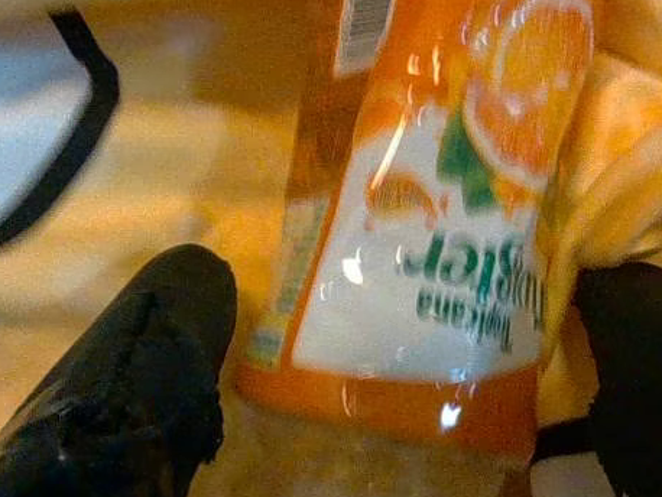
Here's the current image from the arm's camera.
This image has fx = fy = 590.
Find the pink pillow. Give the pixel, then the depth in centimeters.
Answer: Not visible
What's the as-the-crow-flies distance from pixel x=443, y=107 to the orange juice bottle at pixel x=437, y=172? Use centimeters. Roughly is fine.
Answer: 1 cm
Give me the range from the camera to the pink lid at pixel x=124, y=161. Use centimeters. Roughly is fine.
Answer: Not in view
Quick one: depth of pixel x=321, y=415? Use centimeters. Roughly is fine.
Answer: 8 cm
